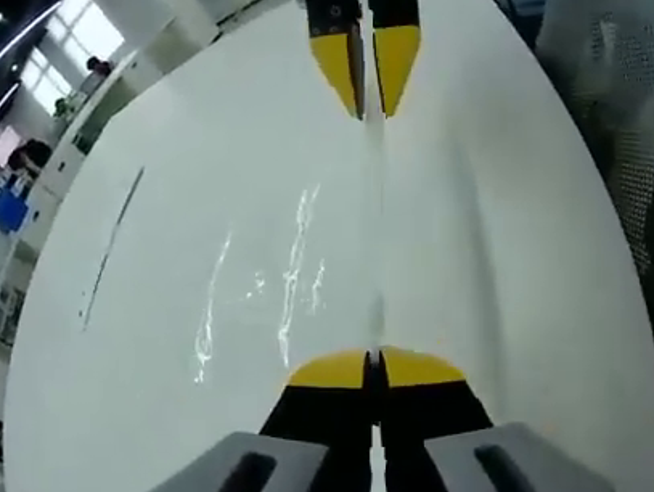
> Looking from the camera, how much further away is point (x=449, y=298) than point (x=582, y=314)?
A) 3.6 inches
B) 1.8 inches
B
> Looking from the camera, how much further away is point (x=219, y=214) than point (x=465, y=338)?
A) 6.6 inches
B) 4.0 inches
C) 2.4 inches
A
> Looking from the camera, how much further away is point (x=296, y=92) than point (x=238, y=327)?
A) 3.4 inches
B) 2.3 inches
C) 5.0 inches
C
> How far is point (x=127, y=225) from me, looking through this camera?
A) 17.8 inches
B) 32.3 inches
A
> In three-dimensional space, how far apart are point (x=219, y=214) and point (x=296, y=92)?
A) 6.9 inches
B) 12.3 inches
A
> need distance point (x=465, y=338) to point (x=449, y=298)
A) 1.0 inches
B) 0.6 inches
A
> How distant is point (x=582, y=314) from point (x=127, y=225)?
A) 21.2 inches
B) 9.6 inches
A
